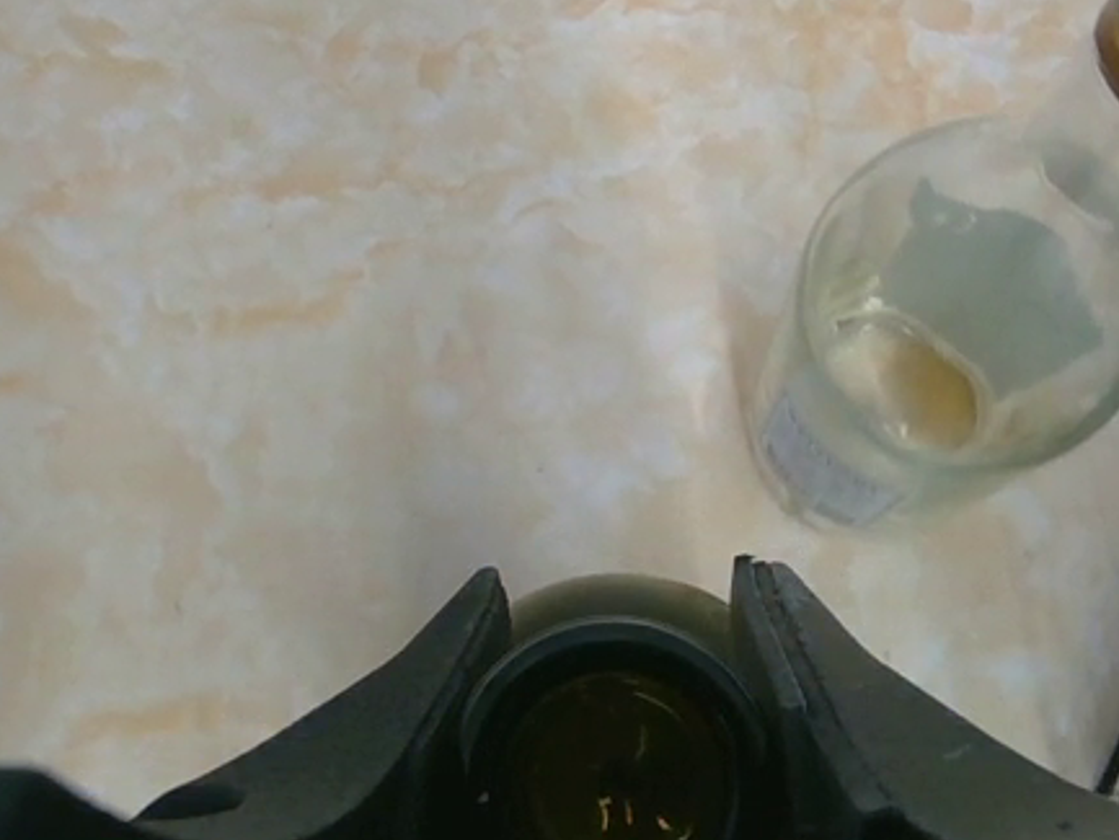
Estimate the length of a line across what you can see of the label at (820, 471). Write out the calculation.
Actual size ≈ 4.4 cm
Edges: (767, 423), (875, 520)
Apparent size = √((875 − 767)² + (520 − 423)²) = 145 px
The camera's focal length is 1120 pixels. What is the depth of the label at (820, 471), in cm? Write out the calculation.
Depth = focal length × actual size ÷ apparent size = 1120 × 4.4 ÷ 145 = 34.0 cm
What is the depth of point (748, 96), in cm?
43.6
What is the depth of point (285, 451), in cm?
39.8
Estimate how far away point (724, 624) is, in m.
0.126
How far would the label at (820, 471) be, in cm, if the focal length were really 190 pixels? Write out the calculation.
Depth = focal length × actual size ÷ apparent size = 190 × 4.4 ÷ 145 = 5.8 cm
